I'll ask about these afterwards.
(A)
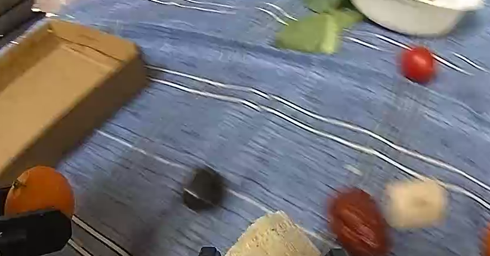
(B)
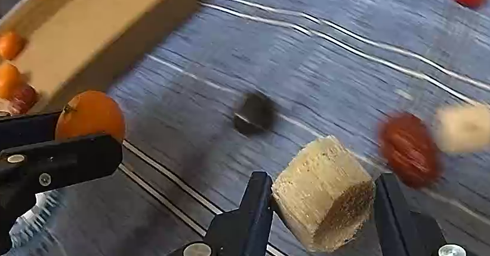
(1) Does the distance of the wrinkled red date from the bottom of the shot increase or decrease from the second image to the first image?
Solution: decrease
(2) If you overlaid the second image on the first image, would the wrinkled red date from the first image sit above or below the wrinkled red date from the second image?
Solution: below
